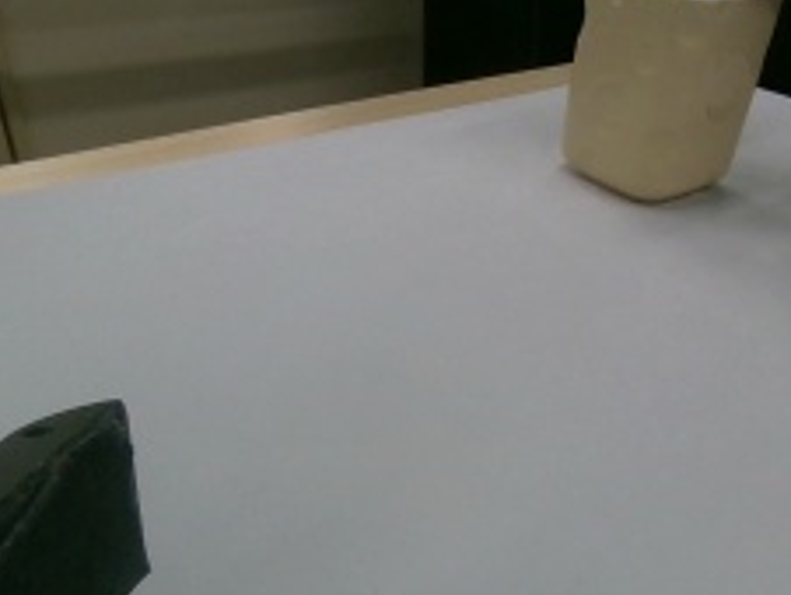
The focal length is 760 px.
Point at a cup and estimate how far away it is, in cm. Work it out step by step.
Pixel: (670, 54)
Endpoints: (571, 69), (751, 102)
Apparent size = sqrt((751 - 571)^2 + (102 - 69)^2) = 183 px
Physical size ≈ 9.9 cm
Distance = focal length * physical size / apparent size = 760 * 9.9 / 183 = 41.1 cm
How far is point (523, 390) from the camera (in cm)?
28.1
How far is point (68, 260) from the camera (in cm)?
33.6
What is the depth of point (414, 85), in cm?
189.4
